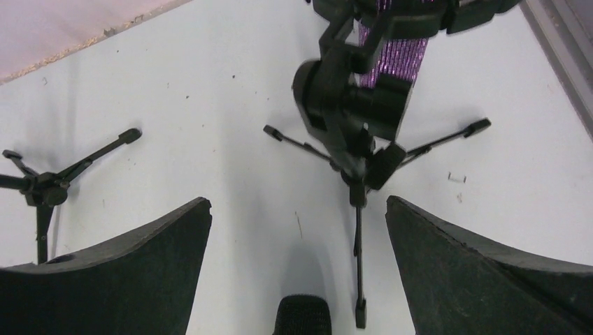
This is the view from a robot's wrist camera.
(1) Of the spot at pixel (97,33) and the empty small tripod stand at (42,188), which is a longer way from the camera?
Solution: spot at pixel (97,33)
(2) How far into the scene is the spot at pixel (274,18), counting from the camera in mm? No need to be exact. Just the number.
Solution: 343
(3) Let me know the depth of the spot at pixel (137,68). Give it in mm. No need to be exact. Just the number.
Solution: 387
